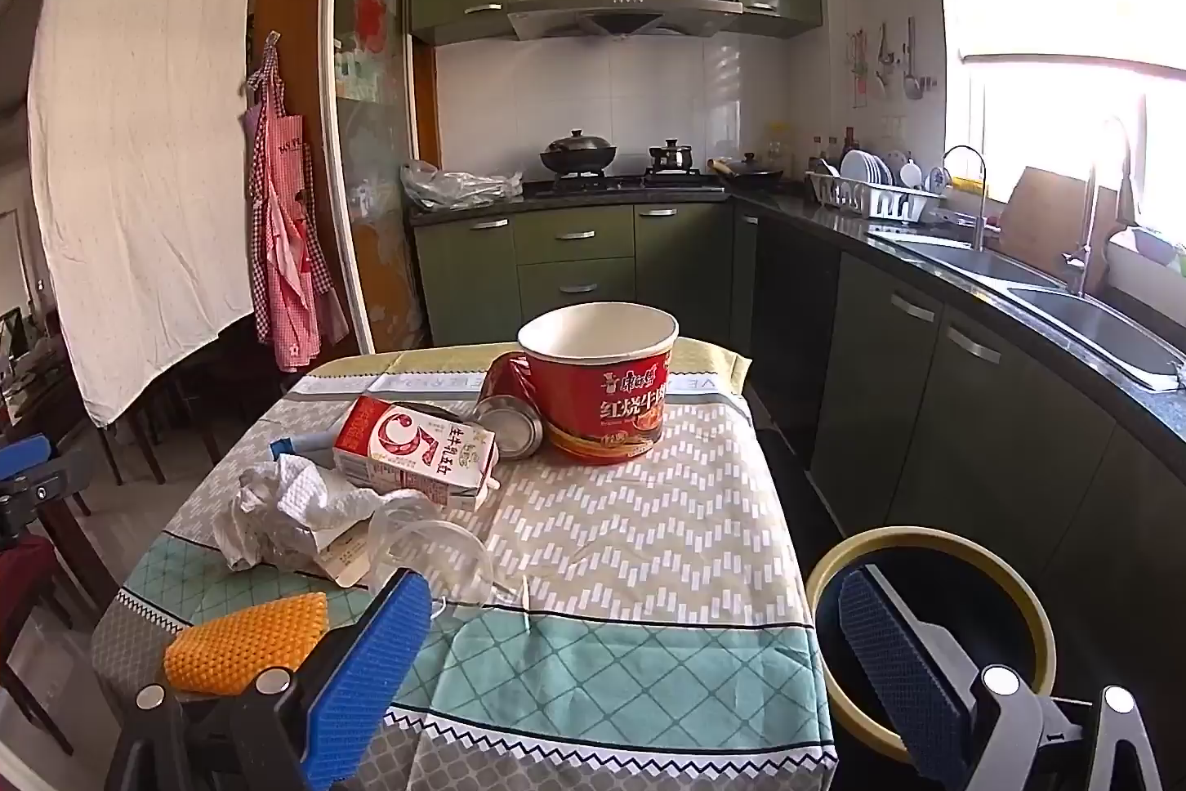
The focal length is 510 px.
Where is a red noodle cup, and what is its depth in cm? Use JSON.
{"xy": [599, 360], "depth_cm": 35.5}
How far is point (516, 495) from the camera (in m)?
0.379
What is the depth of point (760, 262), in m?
1.627
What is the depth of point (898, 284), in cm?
86.4
